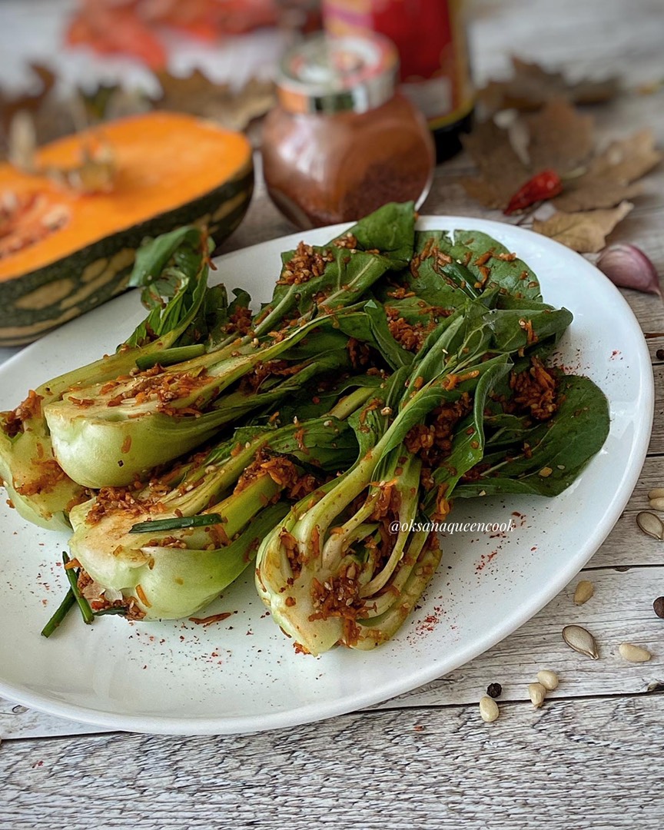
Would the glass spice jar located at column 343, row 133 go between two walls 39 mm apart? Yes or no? no
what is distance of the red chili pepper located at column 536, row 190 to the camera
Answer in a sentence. The z-distance from the camera to the red chili pepper located at column 536, row 190 is 698 mm.
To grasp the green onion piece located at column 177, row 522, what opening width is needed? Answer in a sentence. The real-world width of the green onion piece located at column 177, row 522 is close to 5 mm.
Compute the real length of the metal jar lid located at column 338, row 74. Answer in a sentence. The overall length of the metal jar lid located at column 338, row 74 works out to 56 mm.
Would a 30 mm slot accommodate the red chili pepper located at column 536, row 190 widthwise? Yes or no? yes
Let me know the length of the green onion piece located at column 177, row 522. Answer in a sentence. The maximum extent of the green onion piece located at column 177, row 522 is roughly 32 mm.
